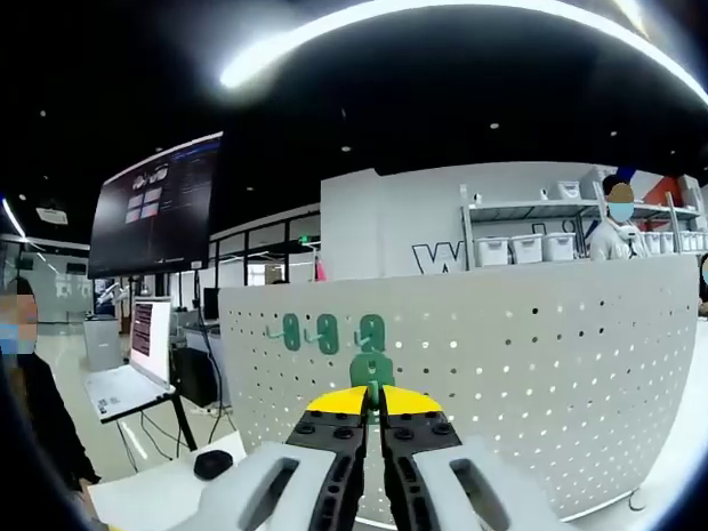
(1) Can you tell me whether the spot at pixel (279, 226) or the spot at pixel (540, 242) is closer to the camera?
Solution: the spot at pixel (540, 242)
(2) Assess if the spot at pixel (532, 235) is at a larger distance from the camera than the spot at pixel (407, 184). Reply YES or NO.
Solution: NO
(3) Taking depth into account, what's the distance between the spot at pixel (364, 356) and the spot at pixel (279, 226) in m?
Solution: ~4.30 m
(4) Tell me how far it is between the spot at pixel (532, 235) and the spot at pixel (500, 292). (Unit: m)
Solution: ~2.11 m
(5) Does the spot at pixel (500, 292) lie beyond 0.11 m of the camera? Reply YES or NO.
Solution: YES
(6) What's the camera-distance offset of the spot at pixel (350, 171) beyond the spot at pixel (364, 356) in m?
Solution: ~2.96 m
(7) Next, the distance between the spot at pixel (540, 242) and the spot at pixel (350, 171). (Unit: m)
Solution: ~2.46 m
